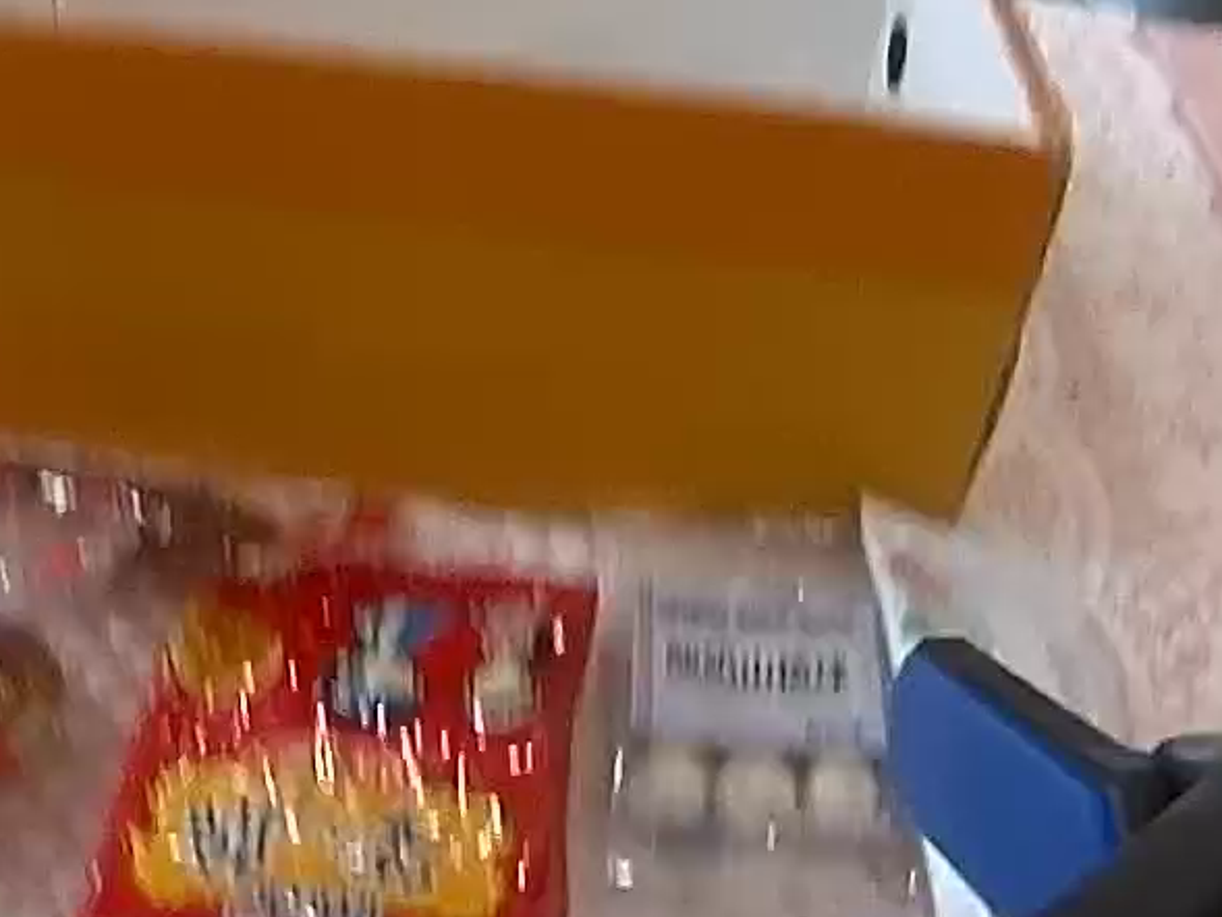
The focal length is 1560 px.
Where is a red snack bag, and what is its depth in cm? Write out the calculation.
Position in the image: (341, 808)
Endpoints: (121, 787), (566, 807)
Size in the image = sqrt((566 - 121)^2 + (807 - 787)^2) = 445 px
Physical size ≈ 8.0 cm
Depth = focal length * physical size / size in the image = 1560 * 8.0 / 445 = 28.0 cm
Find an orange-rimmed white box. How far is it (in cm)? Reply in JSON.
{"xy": [503, 133], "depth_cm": 30.2}
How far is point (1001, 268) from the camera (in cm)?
30.3
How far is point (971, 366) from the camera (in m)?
0.318
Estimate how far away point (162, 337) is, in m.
0.344
